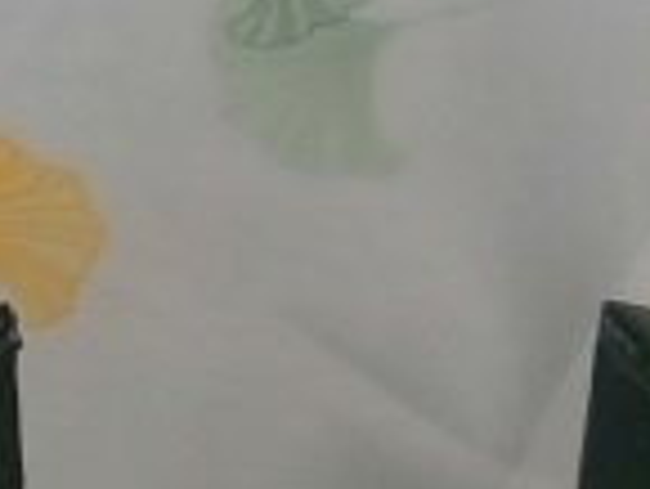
- What depth does the camera see the spot at pixel 159,42 at? Roughly is fine.
- About 0.19 meters.
- Length of the straight line joining the spot at pixel 159,42 and the spot at pixel 127,414? Roughly is fine.
- Straight line: 0.08 meters.
- What depth does the camera see the spot at pixel 136,289 at? Roughly is fine.
- I'd estimate 0.17 meters.
